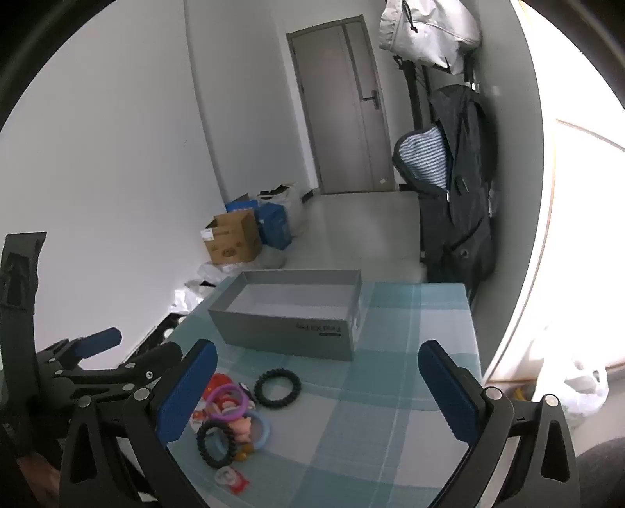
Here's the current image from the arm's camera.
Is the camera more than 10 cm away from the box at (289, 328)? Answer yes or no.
yes
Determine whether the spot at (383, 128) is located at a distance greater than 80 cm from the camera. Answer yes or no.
yes
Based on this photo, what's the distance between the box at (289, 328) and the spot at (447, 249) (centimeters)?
I get 37.5 cm.
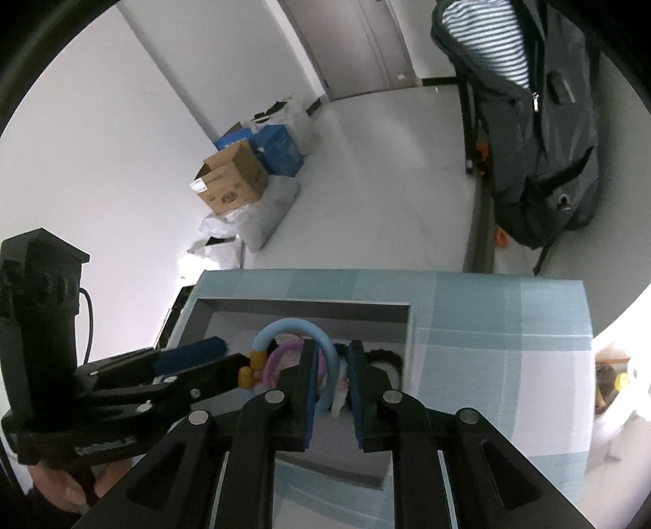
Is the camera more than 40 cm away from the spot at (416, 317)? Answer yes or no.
no
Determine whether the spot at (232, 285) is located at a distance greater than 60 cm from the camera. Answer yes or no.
no
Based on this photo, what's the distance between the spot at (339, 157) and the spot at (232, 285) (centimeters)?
I get 113.9 cm.
